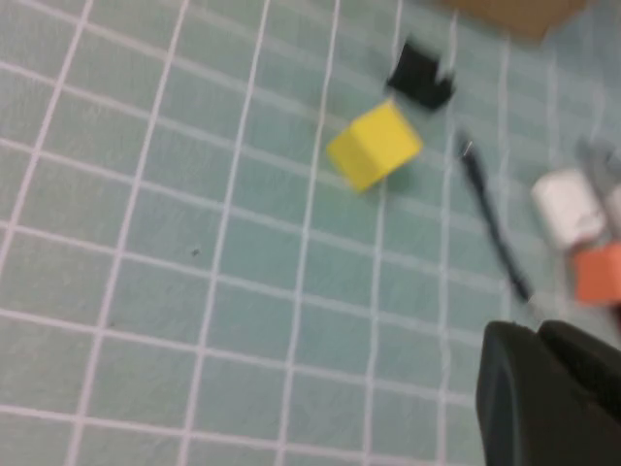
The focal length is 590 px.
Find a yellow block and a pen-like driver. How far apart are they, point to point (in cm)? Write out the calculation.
Yellow block: pixel (373, 146), depth ≈ 34.7 cm
Pen-like driver: pixel (490, 228), depth ≈ 41.7 cm
Offset in the image plane ≈ 10.2 cm
Depth offset = 41.7 − 34.7 = 7.0 cm
Total distance = √(offset in the image plane² + depth offset²) = √(10.2² + 7.0²) = 12.4 cm
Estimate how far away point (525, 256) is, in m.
0.422
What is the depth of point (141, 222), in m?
0.312
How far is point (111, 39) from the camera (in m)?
0.338
